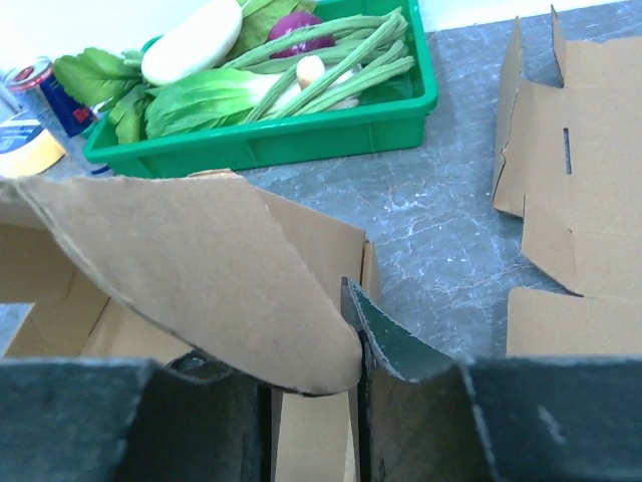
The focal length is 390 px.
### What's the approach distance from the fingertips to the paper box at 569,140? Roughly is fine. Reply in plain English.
Ignoring sideways offset, the paper box at 569,140 is ahead of the fingertips along the gripper's axis by 22 centimeters.

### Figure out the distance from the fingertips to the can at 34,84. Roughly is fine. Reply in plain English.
The can at 34,84 sits 41 centimeters from the gripper's fingertips.

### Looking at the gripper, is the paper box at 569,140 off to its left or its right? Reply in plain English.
To grasp the paper box at 569,140, the jaws have to slide right.

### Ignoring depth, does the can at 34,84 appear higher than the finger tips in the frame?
Yes.

